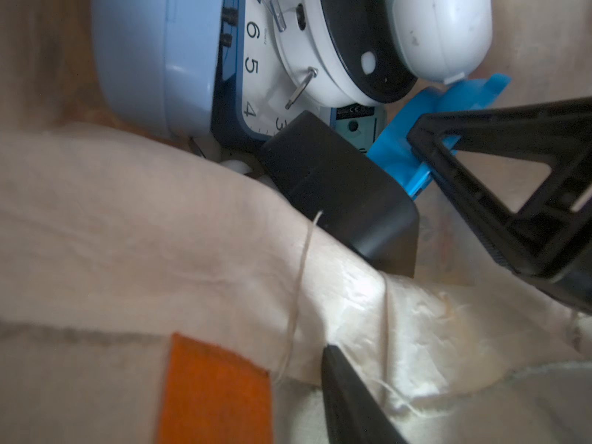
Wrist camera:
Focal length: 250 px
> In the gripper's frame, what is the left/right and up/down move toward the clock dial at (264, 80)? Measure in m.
It's 0.004 m to the left and 0.090 m up in the gripper's frame.
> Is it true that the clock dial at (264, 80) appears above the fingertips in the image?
Yes.
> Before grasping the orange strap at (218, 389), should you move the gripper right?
No.
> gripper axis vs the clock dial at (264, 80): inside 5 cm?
No.
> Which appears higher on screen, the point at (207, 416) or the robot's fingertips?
The robot's fingertips are higher in the image.
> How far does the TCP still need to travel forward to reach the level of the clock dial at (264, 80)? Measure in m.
Looks like 0.145 m.
